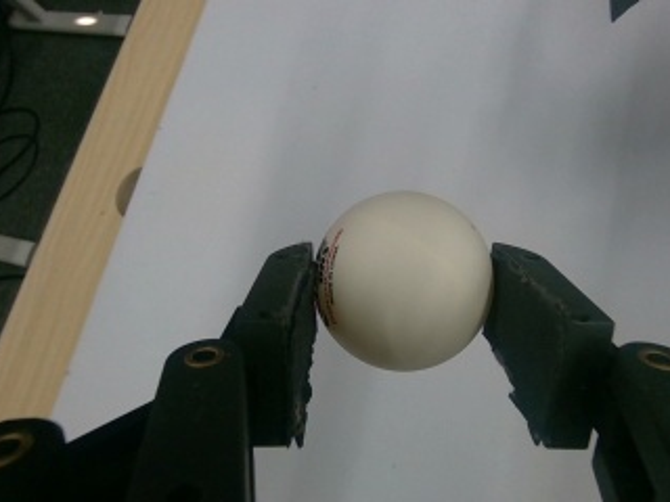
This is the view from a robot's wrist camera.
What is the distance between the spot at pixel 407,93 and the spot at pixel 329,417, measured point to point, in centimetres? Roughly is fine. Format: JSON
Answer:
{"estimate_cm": 23}
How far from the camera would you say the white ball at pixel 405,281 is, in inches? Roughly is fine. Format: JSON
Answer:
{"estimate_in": 3}
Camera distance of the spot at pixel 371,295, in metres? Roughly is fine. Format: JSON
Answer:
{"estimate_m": 0.08}
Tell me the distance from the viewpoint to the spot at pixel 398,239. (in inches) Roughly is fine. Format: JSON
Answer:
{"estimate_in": 3}
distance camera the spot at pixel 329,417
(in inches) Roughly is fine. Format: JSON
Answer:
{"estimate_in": 11}
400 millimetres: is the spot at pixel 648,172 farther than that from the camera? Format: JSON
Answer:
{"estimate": false}
